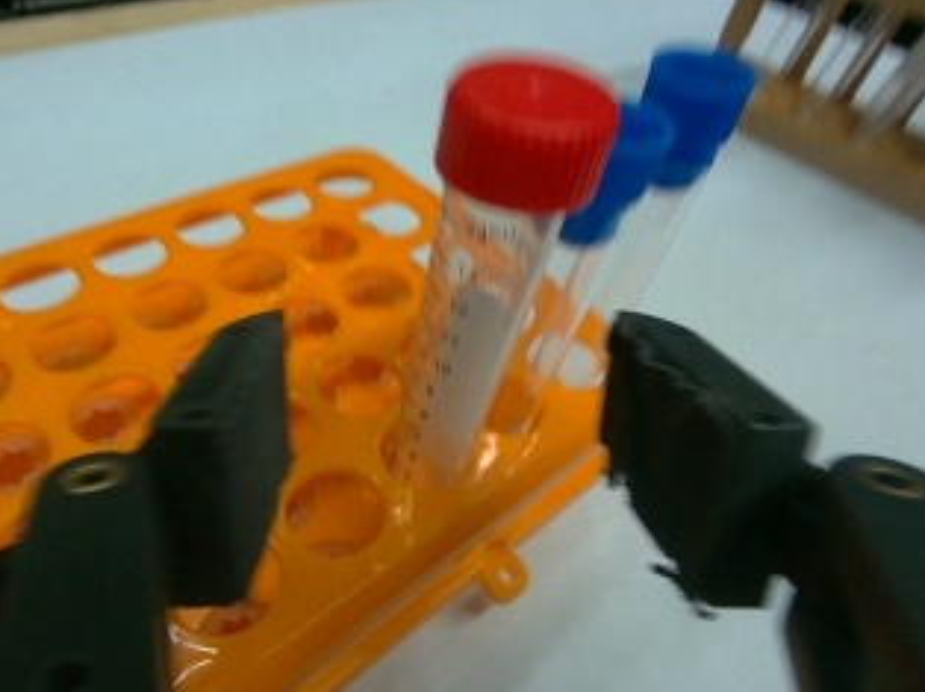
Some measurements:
1. Can I get the width of the red cap?
~1.9 centimeters
2. Tell me the distance from the viewpoint to the red cap.
~7.0 centimeters
